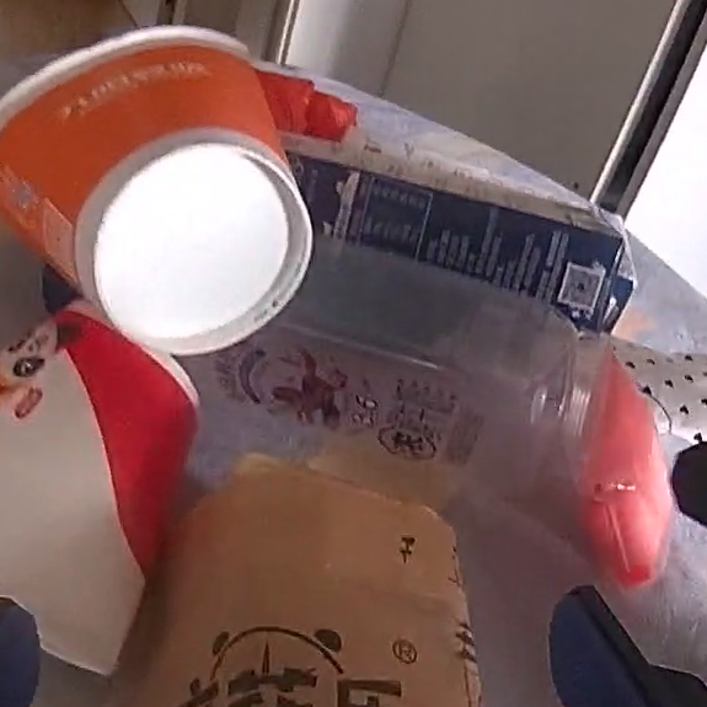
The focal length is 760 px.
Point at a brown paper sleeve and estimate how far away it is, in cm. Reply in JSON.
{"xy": [312, 675], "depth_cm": 13.5}
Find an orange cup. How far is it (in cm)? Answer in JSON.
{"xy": [128, 171], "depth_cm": 15.2}
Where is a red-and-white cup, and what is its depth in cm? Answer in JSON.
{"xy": [54, 478], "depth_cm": 17.0}
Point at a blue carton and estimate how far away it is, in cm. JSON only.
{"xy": [472, 233], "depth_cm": 22.5}
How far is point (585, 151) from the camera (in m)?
0.777
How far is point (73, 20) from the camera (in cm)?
259.3
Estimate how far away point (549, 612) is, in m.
0.210
